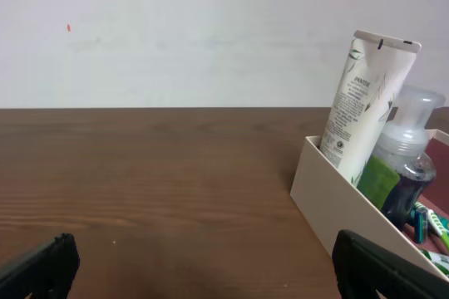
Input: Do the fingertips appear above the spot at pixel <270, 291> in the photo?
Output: yes
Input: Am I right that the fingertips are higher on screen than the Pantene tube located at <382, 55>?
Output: no
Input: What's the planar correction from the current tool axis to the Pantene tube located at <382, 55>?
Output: 162 millimetres to the right and 44 millimetres up
